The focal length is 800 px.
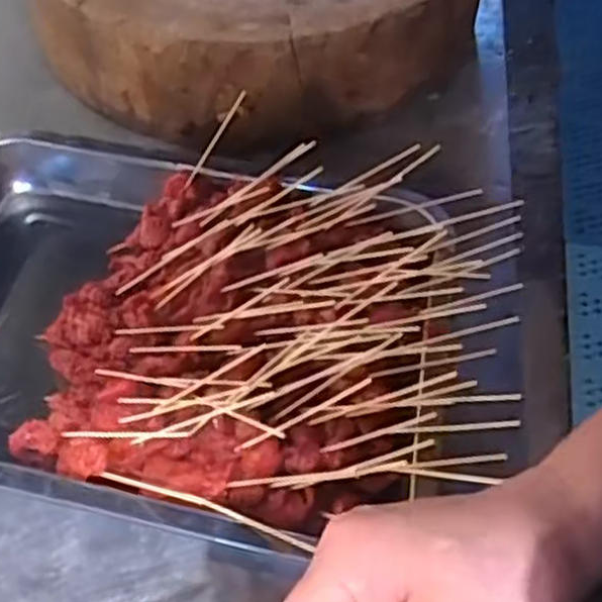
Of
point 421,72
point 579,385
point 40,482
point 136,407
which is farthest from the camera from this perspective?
point 579,385

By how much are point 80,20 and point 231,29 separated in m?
0.121

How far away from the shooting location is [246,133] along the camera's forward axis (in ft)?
2.053

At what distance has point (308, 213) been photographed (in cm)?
53.8

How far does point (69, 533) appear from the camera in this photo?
1.476 ft

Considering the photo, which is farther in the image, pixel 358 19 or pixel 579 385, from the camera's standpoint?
pixel 579 385

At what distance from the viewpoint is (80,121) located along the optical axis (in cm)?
68.7

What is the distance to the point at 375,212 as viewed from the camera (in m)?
0.548

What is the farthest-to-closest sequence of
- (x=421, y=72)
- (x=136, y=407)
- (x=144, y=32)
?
(x=421, y=72) → (x=144, y=32) → (x=136, y=407)

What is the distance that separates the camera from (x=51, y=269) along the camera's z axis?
0.546 meters

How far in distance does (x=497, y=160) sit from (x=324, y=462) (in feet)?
1.115

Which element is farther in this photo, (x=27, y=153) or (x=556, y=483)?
(x=27, y=153)

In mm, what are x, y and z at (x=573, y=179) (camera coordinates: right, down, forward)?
(528, -240, 1601)

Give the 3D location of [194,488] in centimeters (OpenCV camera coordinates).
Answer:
(-5.6, 9.8, 42.7)

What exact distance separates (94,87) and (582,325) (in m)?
1.073

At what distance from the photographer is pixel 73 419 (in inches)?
17.92

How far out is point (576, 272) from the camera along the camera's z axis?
1.496 m

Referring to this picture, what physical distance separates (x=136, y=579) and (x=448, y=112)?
437 mm

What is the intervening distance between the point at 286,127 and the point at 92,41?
0.163 m

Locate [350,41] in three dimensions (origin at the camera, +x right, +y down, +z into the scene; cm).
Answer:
(3.6, -18.6, 56.8)

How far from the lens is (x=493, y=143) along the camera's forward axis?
676 millimetres

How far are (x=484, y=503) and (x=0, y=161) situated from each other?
1.428ft

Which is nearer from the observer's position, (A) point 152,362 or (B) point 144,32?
(A) point 152,362
